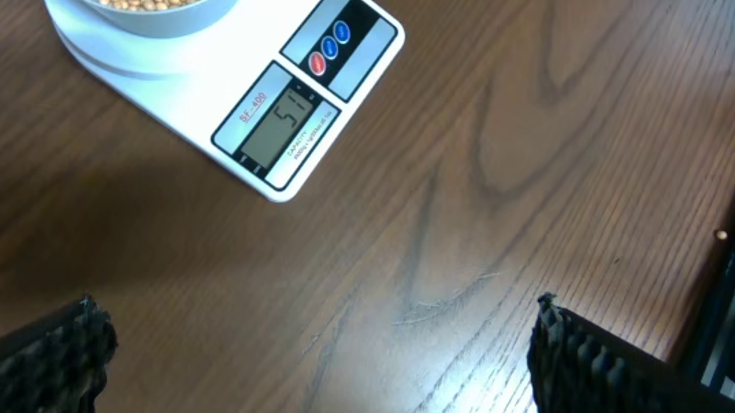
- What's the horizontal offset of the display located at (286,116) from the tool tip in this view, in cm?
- Measured left/right from the fingertips, the display located at (286,116) sits 2.5 centimetres to the left.
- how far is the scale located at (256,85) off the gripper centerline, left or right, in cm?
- The left/right gap between the gripper fingers and the scale located at (256,85) measures 4.3 centimetres to the left.
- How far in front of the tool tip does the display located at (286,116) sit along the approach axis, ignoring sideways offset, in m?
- The gripper's remaining advance to be level with the display located at (286,116) is 0.198 metres.
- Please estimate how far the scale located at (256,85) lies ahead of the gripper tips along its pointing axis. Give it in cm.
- In the pointing direction, the distance still to close between the jaws and the scale located at (256,85) is 20.5 centimetres.
